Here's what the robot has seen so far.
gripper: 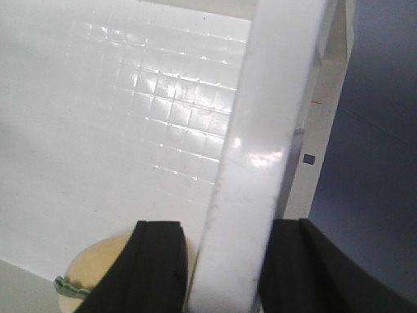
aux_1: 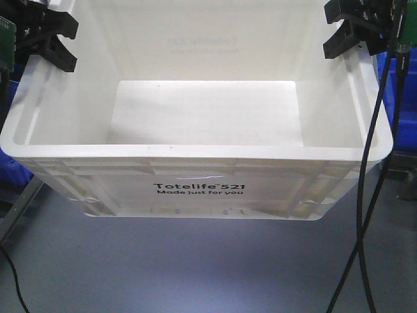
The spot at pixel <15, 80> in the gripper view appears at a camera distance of 39 centimetres.
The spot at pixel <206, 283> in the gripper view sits 10 centimetres from the camera.
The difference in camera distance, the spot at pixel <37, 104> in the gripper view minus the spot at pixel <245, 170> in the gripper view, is 28 centimetres.
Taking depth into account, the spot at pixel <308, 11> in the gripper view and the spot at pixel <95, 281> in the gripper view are 27 centimetres apart.
